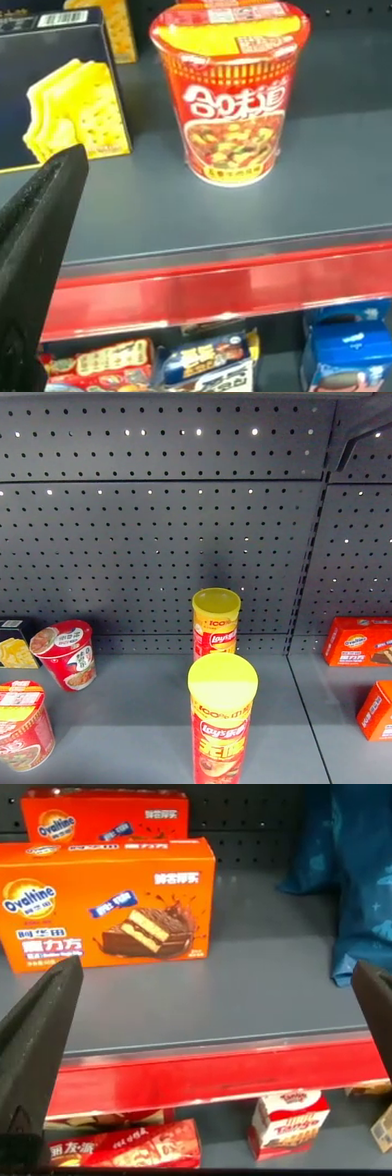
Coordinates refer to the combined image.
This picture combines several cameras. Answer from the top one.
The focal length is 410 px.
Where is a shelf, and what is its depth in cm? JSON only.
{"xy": [351, 209], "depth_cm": 27.9}
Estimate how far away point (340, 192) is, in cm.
29.0
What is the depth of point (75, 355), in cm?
54.3
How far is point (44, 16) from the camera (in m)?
0.260
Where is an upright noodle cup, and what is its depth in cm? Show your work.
Location: (232, 91)
Endpoints: (166, 72), (286, 102)
Size in pixels = sqrt((286 - 166)^2 + (102 - 72)^2) = 124 px
Real size ≈ 7.5 cm
Distance from the camera = focal length * real size / size in pixels = 410 * 7.5 / 124 = 24.8 cm
